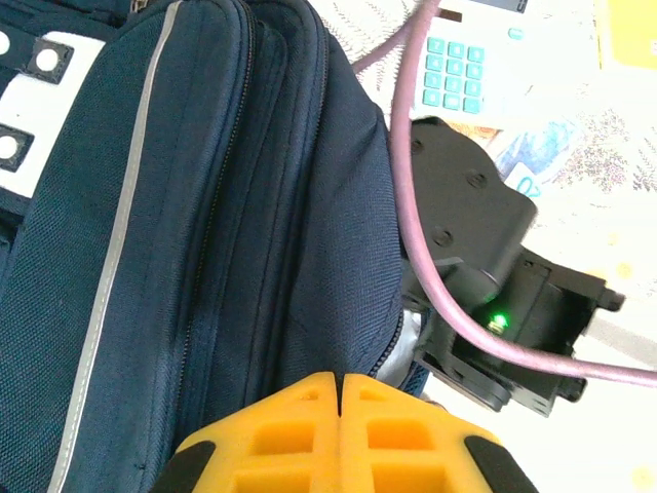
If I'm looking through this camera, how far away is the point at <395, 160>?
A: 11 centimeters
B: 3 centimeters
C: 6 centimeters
A: 11 centimeters

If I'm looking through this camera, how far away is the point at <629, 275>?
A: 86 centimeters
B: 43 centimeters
B: 43 centimeters

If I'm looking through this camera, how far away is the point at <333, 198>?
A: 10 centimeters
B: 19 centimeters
A: 10 centimeters

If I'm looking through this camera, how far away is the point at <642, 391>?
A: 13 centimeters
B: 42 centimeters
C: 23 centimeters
B: 42 centimeters

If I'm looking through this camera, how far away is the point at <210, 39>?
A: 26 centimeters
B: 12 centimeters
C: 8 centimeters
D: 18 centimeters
B: 12 centimeters

